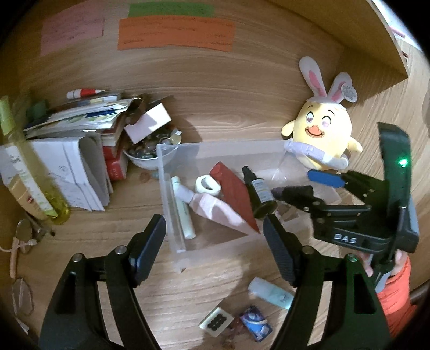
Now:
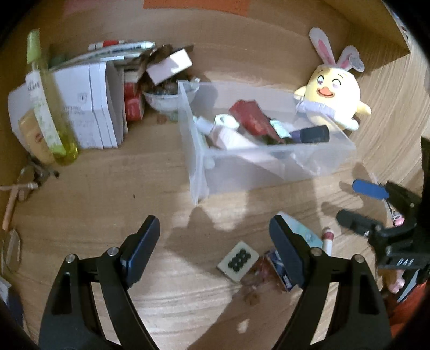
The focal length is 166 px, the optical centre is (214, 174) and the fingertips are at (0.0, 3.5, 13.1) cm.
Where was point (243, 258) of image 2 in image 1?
[220, 320]
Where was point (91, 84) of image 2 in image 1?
[68, 159]
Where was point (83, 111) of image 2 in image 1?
[67, 181]
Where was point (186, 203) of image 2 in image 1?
[171, 272]
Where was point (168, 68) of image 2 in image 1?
[145, 126]
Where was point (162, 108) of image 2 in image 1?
[144, 167]
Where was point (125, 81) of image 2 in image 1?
[104, 145]
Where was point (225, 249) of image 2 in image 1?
[206, 312]
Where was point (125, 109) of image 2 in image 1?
[108, 171]
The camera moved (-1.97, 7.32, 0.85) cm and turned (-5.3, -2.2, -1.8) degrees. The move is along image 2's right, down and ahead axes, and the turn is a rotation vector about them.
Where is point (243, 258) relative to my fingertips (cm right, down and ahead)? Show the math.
In image 1: (220, 320)
Lens distortion: too large to triangulate
Depth: about 13.5 cm
Right of the camera: about 2.6 cm
Down from the camera: about 7.7 cm
Offset = (right, down, depth) - fingertips = (2.6, 7.7, 13.5) - (0.0, 3.5, 13.1) = (2.6, 4.2, 0.4) cm
Between the fingers? no
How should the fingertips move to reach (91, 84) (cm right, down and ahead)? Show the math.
In image 1: (68, 159)
Lens distortion: too large to triangulate
Depth: about 13.6 cm
Right of the camera: about -15.0 cm
Down from the camera: about -10.9 cm
Offset = (right, down, depth) - fingertips = (-15.0, -10.9, 13.6) - (0.0, 3.5, 13.1) = (-15.0, -14.4, 0.5) cm
Between the fingers? no
